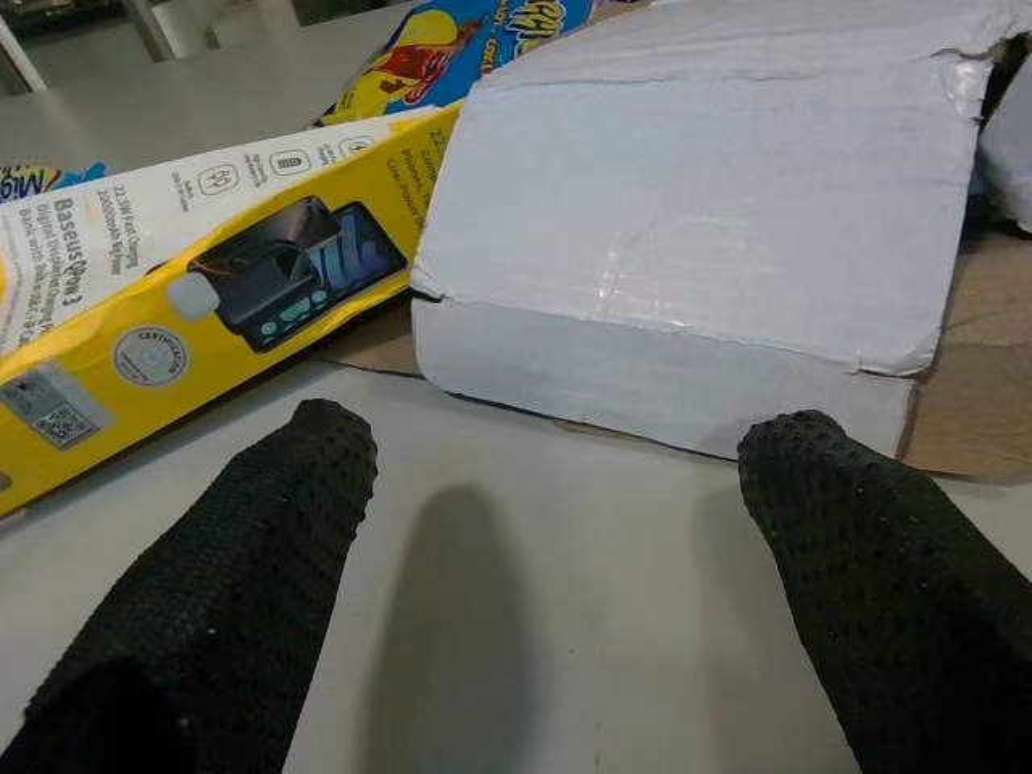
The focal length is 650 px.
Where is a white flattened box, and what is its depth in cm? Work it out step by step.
Position in the image: (692, 212)
Edge pixels: (455, 128), (958, 249)
Size in pixels = sqrt((958 - 455)**2 + (249 - 128)**2) = 517 px
Real size ~ 9.8 cm
Depth = focal length * real size / size in pixels = 650 * 9.8 / 517 = 12.3 cm
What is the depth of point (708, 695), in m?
0.092
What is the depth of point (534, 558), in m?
0.116
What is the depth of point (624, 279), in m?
0.121
